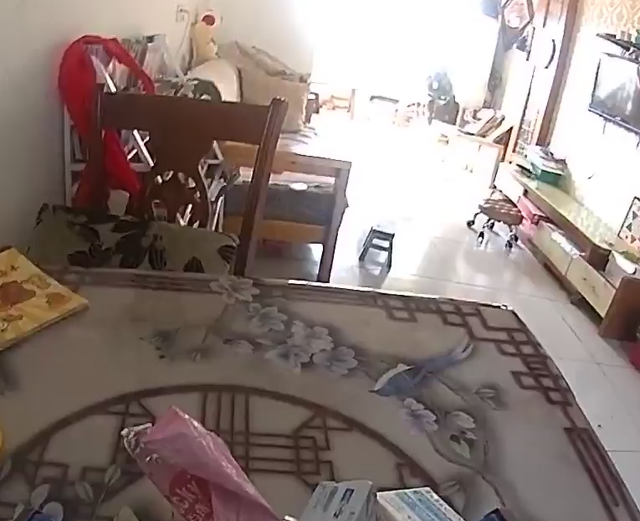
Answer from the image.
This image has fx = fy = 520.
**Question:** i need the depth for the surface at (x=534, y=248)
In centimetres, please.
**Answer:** 334.8

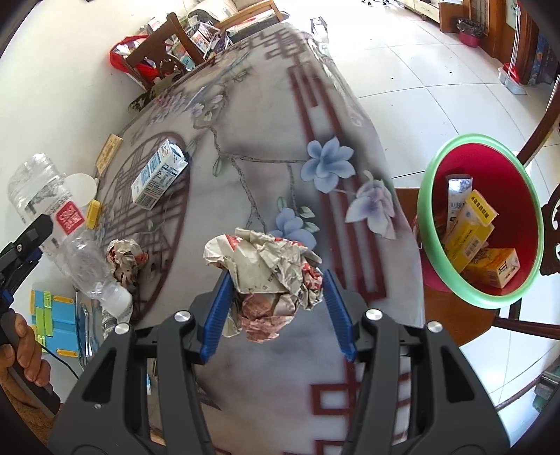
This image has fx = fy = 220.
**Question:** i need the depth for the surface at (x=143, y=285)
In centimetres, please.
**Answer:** 28.5

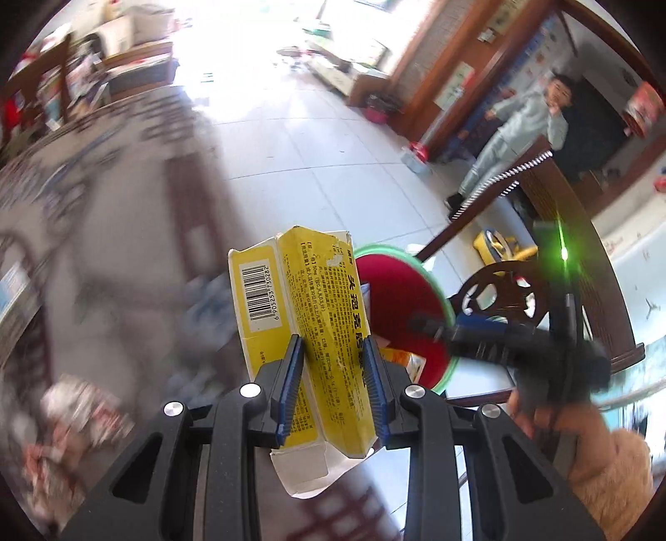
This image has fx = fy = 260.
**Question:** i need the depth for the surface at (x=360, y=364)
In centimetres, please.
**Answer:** 11.4

